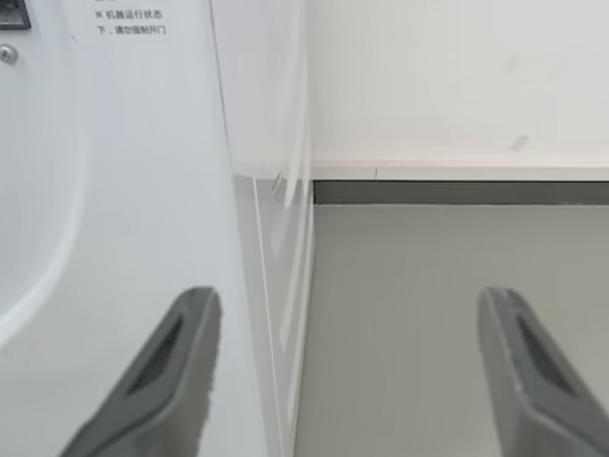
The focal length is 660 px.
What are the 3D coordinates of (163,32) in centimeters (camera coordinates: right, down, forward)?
(-6.0, -8.4, 29.0)

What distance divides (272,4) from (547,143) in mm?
598

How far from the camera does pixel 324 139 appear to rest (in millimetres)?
986

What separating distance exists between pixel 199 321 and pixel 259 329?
320 mm

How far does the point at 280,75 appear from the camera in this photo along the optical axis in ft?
1.75

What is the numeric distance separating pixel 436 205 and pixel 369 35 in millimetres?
284

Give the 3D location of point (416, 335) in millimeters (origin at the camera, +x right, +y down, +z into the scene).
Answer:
(138, 131, 792)

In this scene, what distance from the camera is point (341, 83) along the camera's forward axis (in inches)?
36.63

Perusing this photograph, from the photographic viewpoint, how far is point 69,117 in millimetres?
334

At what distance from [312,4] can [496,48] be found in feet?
0.83

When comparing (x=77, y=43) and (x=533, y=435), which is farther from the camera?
(x=77, y=43)

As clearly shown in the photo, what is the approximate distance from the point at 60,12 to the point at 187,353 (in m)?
0.24

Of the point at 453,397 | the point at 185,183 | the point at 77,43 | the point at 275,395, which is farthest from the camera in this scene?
the point at 453,397

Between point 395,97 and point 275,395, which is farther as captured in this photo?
point 395,97

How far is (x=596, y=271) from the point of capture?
2.844 feet

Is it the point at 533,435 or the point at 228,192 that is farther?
the point at 228,192

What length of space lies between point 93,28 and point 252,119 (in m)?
0.12

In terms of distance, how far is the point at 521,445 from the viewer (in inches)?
3.35

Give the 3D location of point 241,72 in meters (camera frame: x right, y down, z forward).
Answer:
(-0.033, -0.083, 0.354)

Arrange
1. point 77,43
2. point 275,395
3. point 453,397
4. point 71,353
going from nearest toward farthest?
point 77,43, point 71,353, point 275,395, point 453,397

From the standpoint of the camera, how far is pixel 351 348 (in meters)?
0.78

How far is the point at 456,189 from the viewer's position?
1001 millimetres

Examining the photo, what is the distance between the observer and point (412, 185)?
3.298ft
